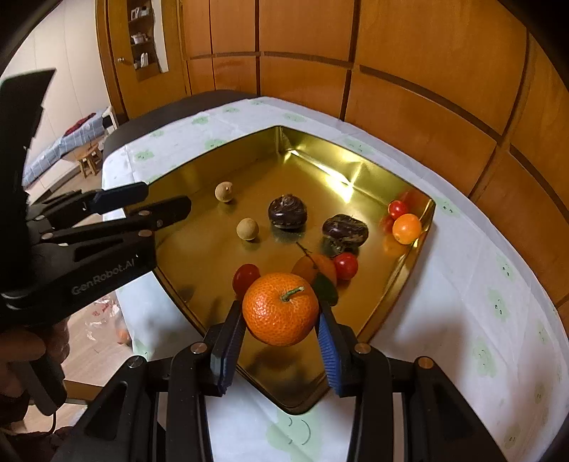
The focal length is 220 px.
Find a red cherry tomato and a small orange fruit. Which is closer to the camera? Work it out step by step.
Red cherry tomato: pixel (344, 262), depth ≈ 19.8 cm
Small orange fruit: pixel (281, 302), depth ≈ 9.9 cm
Compare the depths: 9.9 < 19.8
Answer: small orange fruit
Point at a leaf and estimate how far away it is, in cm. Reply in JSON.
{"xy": [323, 286], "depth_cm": 17.5}
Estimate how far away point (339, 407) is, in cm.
14.4
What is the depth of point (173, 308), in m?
0.19
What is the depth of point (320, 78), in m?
0.46
